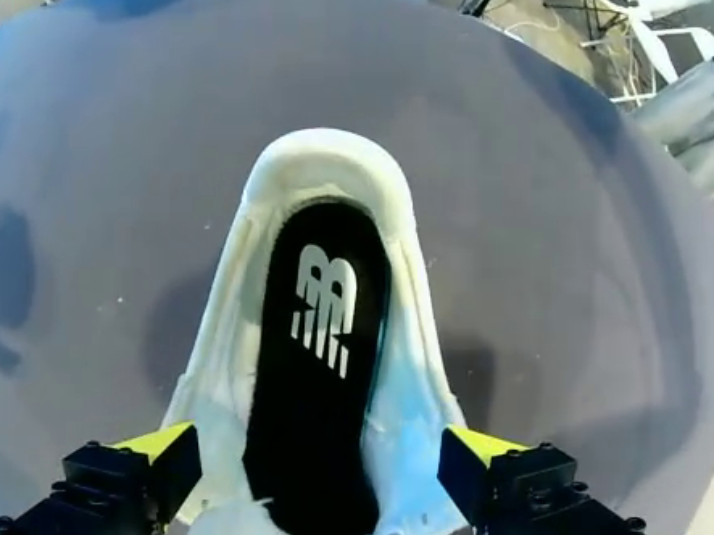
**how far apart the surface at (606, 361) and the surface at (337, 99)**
29.4 cm

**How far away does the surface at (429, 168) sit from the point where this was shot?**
21.6 cm

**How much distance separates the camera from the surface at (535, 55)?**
24.8 cm

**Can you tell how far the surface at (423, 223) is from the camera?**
21.1 cm

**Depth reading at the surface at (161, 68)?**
19.9 cm

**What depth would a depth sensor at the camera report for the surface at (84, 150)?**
18.4 cm

